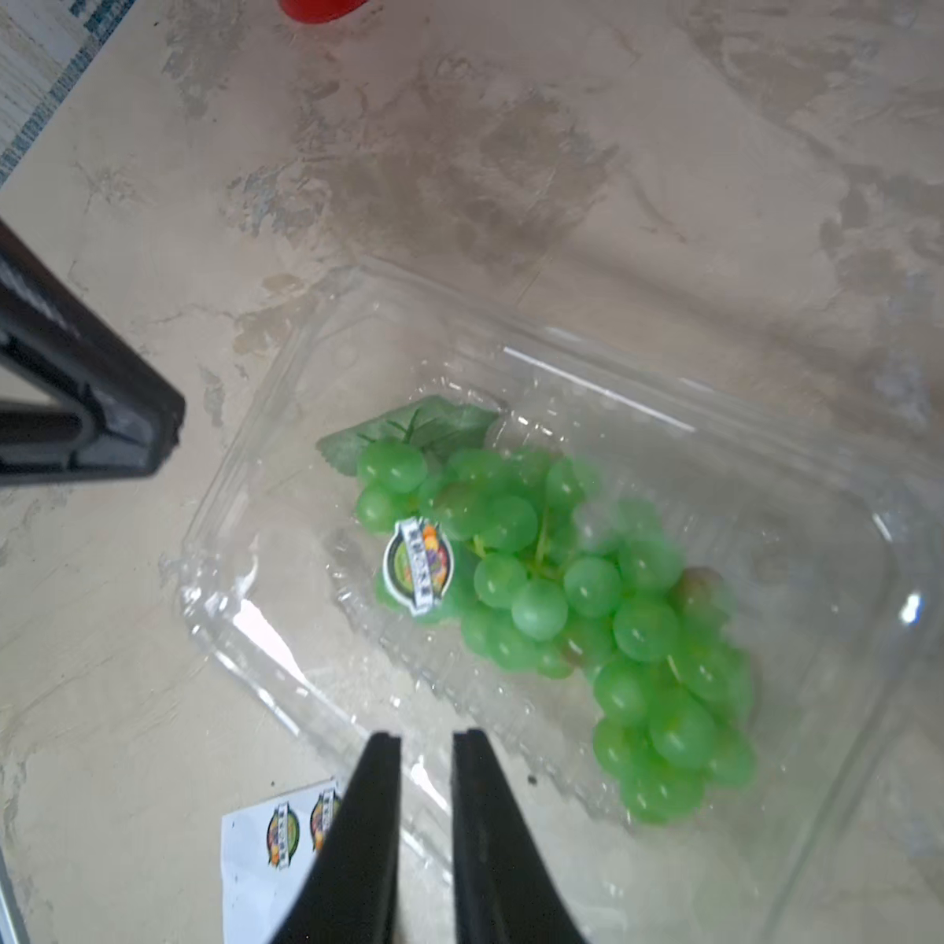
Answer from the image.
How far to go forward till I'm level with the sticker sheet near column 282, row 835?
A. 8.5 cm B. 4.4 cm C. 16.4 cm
A
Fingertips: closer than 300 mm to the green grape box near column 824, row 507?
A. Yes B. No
A
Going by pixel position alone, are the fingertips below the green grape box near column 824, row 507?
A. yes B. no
A
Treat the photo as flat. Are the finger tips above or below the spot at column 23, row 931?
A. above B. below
A
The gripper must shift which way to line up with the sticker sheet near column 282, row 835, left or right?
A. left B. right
A
